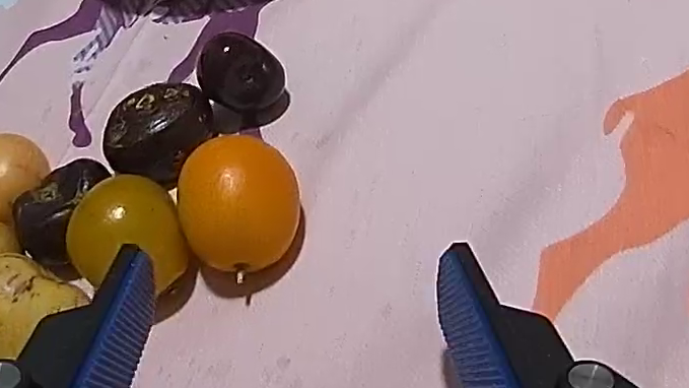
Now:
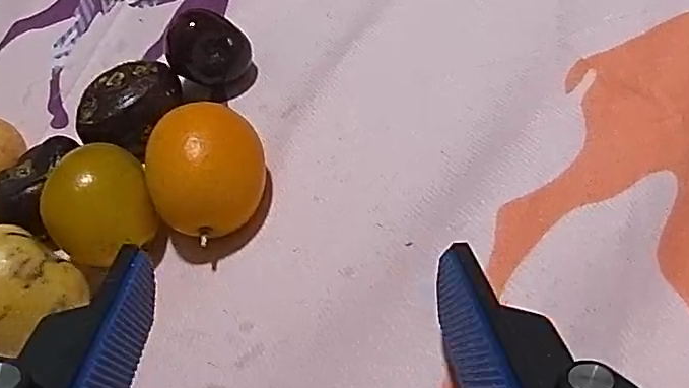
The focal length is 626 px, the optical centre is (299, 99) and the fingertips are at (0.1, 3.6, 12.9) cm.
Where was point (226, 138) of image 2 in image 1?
[260, 172]
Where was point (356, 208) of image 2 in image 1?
[393, 246]
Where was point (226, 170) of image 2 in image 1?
[260, 205]
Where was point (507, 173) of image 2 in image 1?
[548, 215]
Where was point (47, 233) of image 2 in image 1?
[70, 260]
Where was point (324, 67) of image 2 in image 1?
[356, 97]
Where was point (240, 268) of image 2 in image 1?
[275, 303]
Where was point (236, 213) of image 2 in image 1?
[271, 249]
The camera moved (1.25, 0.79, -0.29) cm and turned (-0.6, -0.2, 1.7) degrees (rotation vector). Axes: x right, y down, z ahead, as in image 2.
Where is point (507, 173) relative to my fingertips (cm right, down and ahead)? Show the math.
Same point in image 1: (548, 215)
Lens distortion: too large to triangulate
Depth by eye ≈ 16.4 cm
Right of the camera ≈ 5.7 cm
Down from the camera ≈ 2.0 cm
Offset = (right, down, depth) - fingertips = (5.7, 2.0, 16.4) - (0.1, 3.6, 12.9) = (5.6, -1.6, 3.5) cm
Between the fingers? no
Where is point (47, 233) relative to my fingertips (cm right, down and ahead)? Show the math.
Same point in image 1: (70, 260)
Lens distortion: too large to triangulate
Depth by eye ≈ 19.4 cm
Right of the camera ≈ -8.4 cm
Down from the camera ≈ 4.5 cm
Offset = (right, down, depth) - fingertips = (-8.4, 4.5, 19.4) - (0.1, 3.6, 12.9) = (-8.5, 0.9, 6.5) cm
Between the fingers? no
